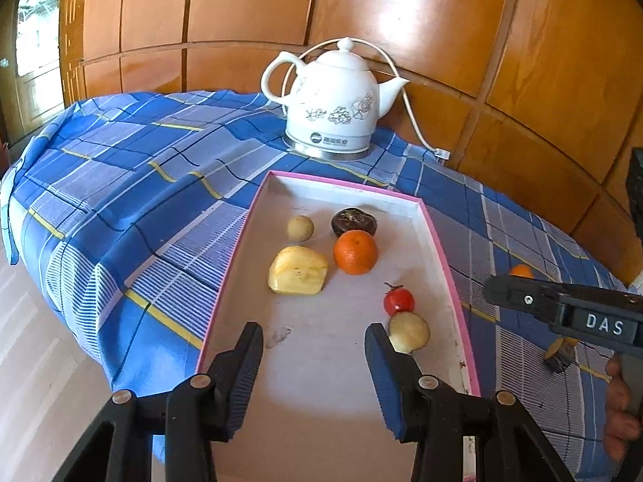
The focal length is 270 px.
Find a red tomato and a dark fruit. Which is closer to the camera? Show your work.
Red tomato: at (399, 299), depth ≈ 20.8 cm
Dark fruit: at (350, 219), depth ≈ 26.5 cm
Comparison: 20.8 < 26.5
Answer: red tomato
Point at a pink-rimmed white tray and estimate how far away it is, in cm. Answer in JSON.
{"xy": [313, 439], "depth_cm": 14.5}
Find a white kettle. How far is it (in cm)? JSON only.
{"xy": [335, 103], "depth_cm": 34.4}
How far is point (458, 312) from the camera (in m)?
0.20
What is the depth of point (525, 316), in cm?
25.2
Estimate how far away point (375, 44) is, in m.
0.41
